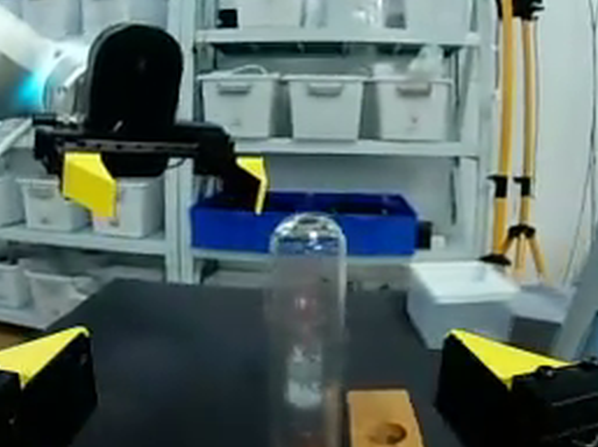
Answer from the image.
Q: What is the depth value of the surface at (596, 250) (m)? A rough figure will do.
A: 0.3 m.
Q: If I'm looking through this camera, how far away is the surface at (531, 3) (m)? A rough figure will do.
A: 1.7 m.
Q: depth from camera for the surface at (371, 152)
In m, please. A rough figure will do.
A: 1.7 m.
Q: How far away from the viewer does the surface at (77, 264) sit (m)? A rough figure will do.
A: 2.2 m.
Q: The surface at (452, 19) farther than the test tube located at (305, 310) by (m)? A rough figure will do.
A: 1.6 m.
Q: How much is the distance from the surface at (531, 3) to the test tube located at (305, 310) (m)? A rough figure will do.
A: 2.0 m.
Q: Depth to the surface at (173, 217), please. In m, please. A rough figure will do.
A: 1.9 m.
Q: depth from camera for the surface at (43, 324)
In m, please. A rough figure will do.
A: 2.0 m.
